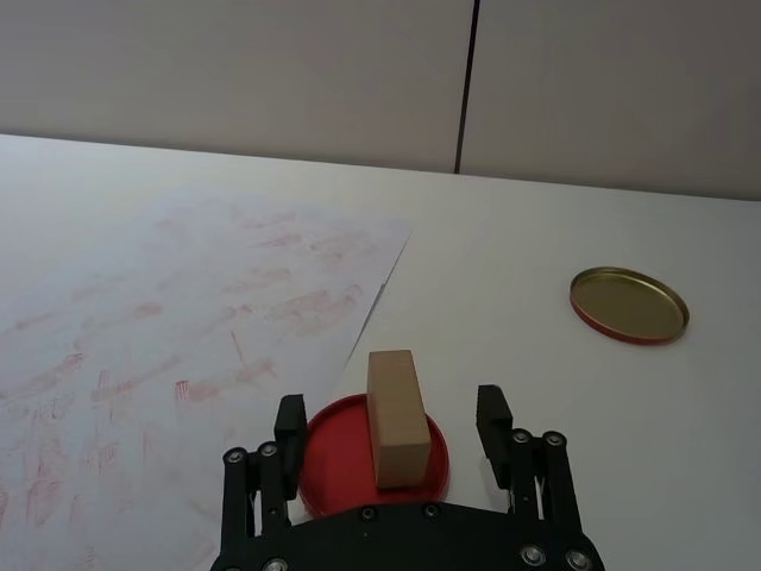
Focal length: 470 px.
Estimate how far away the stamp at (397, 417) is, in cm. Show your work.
Real size ≈ 5.3 cm
Edges: (389, 351), (406, 486)
Apparent size = √((406 − 389)² + (486 − 351)²) = 136 px
Depth = focal length × real size / apparent size = 470 × 5.3 / 136 = 18.3 cm
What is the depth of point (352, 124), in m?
0.413
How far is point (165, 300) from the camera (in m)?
0.280
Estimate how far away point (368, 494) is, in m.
0.185
